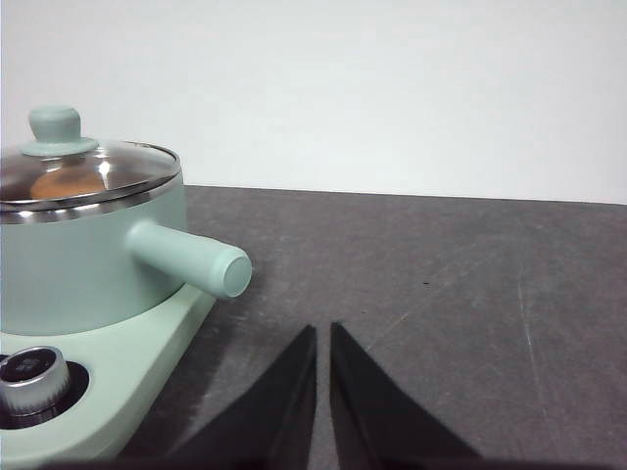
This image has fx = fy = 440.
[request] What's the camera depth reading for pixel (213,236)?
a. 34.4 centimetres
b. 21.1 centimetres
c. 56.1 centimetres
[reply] c
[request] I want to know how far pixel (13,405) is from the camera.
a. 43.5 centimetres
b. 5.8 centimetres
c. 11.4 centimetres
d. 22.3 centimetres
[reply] d
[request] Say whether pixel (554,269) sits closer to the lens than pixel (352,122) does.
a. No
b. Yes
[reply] b
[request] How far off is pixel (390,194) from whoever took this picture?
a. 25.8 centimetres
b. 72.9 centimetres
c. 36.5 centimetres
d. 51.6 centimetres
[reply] b
